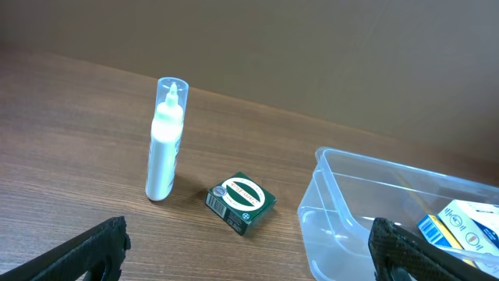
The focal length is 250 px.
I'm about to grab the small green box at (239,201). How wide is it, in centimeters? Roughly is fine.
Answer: Around 6 cm, I'd say.
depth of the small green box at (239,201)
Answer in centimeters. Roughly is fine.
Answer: 30 cm.
